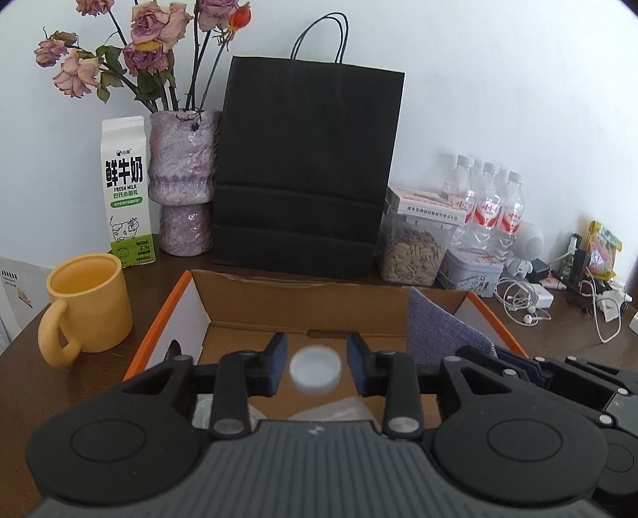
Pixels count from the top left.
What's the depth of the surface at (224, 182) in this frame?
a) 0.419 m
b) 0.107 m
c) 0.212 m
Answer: a
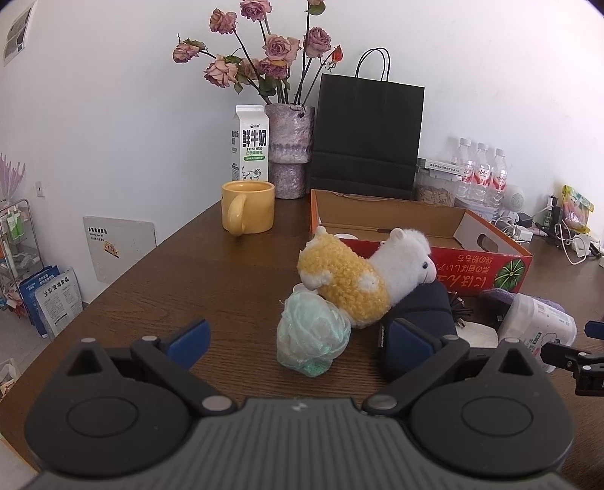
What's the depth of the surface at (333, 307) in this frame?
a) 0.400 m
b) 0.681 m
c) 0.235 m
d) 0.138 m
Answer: c
